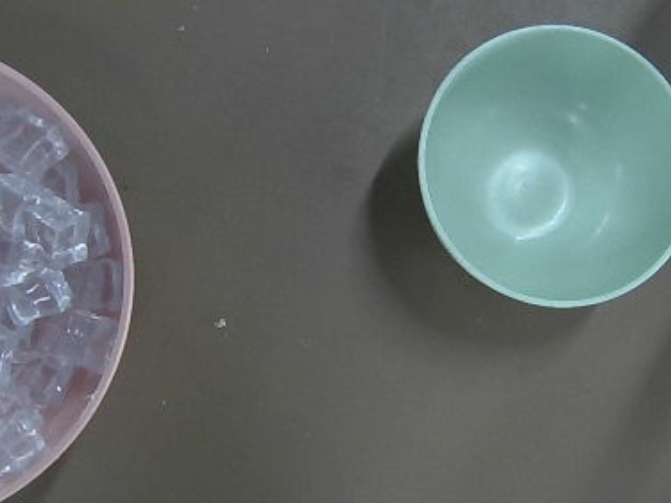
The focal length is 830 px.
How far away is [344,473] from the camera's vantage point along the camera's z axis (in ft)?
1.38

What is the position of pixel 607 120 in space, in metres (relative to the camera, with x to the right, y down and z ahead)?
(0.138, -0.066, 0.422)

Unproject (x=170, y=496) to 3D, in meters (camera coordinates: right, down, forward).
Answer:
(-0.083, 0.124, 0.412)

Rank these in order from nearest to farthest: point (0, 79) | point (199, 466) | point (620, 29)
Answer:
1. point (0, 79)
2. point (199, 466)
3. point (620, 29)

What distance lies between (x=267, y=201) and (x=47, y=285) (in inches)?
4.82

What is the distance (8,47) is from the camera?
0.44 metres

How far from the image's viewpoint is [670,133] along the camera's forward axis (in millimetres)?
402

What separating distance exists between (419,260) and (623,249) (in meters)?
0.10

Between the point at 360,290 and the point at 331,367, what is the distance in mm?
43

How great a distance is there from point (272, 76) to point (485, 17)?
120 millimetres

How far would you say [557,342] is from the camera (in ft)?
1.43

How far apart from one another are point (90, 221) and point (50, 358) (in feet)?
0.22

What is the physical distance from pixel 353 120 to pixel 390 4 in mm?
67

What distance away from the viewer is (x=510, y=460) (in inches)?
16.75

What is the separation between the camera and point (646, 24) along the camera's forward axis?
460mm

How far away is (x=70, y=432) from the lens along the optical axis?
33.5cm

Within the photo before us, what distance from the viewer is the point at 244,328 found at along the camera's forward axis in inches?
16.76

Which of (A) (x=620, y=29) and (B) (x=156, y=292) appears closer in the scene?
(B) (x=156, y=292)

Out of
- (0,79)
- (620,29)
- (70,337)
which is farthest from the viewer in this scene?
(620,29)

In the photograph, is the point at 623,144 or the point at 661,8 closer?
the point at 623,144

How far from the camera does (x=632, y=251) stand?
0.40 metres

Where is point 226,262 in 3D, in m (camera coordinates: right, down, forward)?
(-0.057, 0.006, 0.429)

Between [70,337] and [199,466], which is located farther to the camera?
[199,466]
